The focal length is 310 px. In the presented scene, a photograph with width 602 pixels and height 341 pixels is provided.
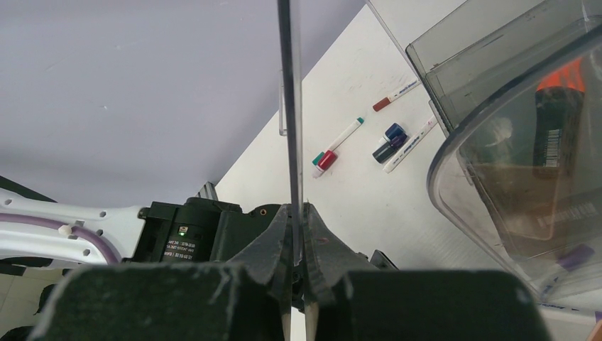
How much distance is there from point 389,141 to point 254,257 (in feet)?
1.438

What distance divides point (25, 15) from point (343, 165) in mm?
612

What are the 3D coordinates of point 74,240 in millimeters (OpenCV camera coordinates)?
(-202, 60, 271)

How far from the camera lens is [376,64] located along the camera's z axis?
606 mm

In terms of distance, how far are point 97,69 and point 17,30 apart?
12.4cm

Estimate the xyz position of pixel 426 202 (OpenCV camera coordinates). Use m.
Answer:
(0.171, 0.039, 0.420)

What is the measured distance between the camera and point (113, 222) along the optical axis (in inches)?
10.94

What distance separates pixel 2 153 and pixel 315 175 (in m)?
0.656

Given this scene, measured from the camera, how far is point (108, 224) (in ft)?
0.910

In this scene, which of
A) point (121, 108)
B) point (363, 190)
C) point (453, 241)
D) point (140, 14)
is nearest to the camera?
point (453, 241)

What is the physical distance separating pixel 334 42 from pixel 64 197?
0.753 meters

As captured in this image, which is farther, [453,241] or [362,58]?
[362,58]

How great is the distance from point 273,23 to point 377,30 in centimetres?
23.0

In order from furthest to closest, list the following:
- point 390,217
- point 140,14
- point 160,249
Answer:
point 140,14, point 390,217, point 160,249

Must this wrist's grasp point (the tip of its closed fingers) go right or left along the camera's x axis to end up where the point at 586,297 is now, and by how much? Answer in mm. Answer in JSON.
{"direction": "right", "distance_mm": 265}

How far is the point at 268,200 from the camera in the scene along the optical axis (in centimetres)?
64.8

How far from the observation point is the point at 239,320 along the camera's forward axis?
3.7cm

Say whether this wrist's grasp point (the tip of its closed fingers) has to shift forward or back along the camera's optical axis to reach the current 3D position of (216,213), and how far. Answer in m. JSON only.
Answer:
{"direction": "forward", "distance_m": 0.130}

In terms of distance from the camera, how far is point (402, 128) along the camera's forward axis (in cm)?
49.9

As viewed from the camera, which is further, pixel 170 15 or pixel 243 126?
pixel 243 126

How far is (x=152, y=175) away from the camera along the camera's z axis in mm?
791

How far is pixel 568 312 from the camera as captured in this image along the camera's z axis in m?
0.282

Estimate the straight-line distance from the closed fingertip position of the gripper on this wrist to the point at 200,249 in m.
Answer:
0.150

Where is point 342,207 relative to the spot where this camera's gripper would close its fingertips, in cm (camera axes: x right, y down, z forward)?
(6.9, 3.8, 36.3)

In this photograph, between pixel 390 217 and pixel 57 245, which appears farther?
pixel 390 217

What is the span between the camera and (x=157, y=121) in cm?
71.6

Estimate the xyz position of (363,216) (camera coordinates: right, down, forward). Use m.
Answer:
(0.096, 0.067, 0.477)
